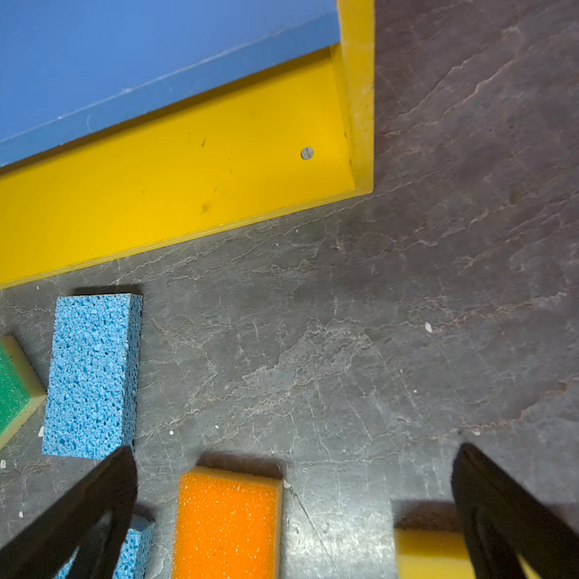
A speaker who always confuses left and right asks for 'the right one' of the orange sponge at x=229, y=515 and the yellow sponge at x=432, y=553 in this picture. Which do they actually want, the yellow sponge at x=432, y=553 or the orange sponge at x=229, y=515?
the orange sponge
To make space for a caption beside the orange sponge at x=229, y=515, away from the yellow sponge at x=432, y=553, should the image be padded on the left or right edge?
left
